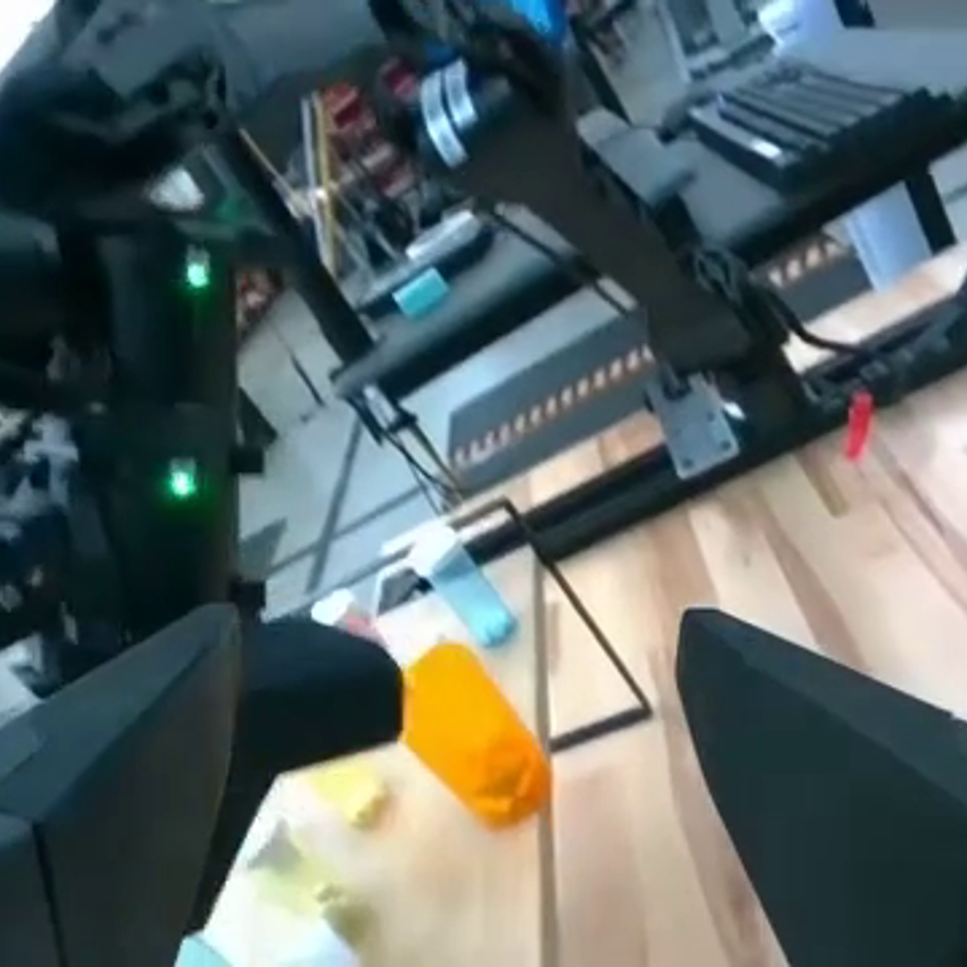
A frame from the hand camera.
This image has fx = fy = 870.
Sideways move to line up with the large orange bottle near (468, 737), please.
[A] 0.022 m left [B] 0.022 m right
[B] 0.022 m right
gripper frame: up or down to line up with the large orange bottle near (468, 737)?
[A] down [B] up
[A] down
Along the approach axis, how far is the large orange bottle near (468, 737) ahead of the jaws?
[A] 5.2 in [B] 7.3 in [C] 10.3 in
[B] 7.3 in
